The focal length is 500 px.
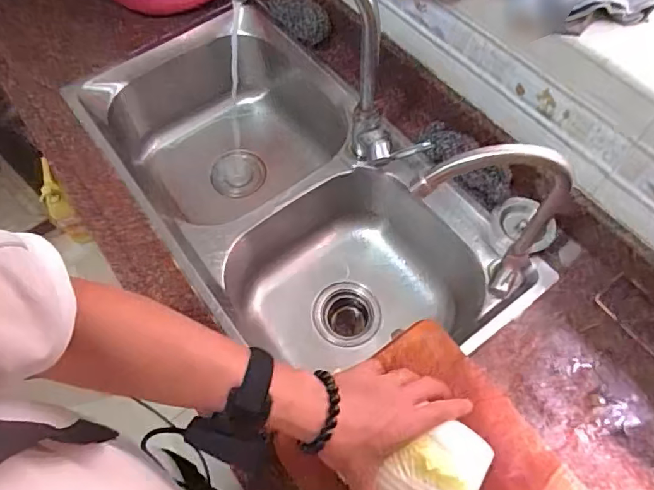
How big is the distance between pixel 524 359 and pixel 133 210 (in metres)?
0.566

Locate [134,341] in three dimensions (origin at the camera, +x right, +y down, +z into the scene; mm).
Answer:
(-146, 73, 376)

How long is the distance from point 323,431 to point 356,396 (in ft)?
0.155

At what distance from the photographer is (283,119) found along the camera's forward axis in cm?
103.8

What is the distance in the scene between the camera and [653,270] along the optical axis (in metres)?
0.631

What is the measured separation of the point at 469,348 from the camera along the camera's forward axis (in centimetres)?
63.6

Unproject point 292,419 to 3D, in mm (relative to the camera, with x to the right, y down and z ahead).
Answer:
(-29, 142, 416)

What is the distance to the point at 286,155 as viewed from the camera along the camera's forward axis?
3.297 ft

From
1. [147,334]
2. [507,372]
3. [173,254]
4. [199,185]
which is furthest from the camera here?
[199,185]

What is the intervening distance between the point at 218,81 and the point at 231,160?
0.593 ft

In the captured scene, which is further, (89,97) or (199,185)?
(199,185)

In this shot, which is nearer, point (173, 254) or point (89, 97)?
point (173, 254)

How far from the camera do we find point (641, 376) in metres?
0.614

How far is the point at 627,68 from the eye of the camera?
53.2cm

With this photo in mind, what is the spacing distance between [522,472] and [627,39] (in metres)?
0.469

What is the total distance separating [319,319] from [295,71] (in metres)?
0.499

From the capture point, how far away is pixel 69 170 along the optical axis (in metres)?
0.757

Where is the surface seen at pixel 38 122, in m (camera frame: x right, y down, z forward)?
(-0.481, -0.204, 0.804)

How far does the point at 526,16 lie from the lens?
0.581 metres

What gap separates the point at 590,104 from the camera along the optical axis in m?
0.580

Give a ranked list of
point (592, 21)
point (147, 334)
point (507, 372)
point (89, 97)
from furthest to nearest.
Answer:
point (89, 97) → point (507, 372) → point (592, 21) → point (147, 334)

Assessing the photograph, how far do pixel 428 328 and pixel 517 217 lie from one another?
0.702 feet

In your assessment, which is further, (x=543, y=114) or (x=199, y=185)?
(x=199, y=185)
